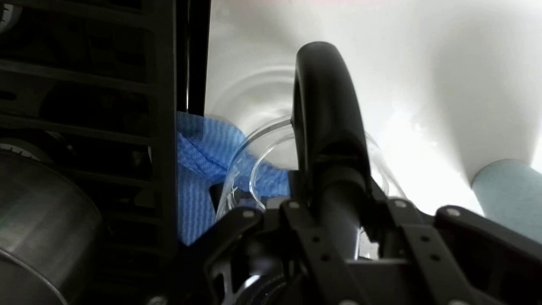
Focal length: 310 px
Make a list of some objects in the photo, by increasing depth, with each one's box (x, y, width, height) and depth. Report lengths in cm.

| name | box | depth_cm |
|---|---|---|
| stainless steel pot | [0, 152, 101, 153] | 25.1 |
| black metal rack | [0, 0, 187, 304] | 25.5 |
| blue cloth | [176, 112, 113, 133] | 29.9 |

